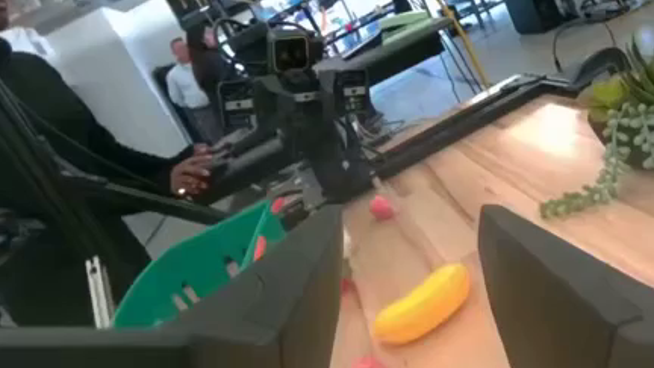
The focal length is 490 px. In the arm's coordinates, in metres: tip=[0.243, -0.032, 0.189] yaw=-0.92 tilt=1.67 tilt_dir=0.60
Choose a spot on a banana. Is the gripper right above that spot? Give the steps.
Banana: at (420, 303)
Going straight down, the gripper lands: below the picture
Offset right in the picture ~ -0.056 m
Offset up in the picture ~ 0.245 m
Picture right, in the arm's axes = (cos(yaw), sin(yaw)) = (cos(-0.92), sin(-0.92)) = (0.606, -0.796)
Picture up, in the arm's axes = (-sin(yaw), cos(yaw)) = (0.796, 0.606)
Move = offset right * picture right + offset up * picture up = -0.056 * (0.606, -0.796) + 0.245 * (0.796, 0.606) = (0.161, 0.193) m
Target = tip + move = (0.243, -0.032) + (0.161, 0.193) = (0.404, 0.161) m
Distance to move = sqrt(0.161**2 + 0.193**2) = 0.251 m
Lined up (within 0.02 m)? 0.251 >= 0.02, so no
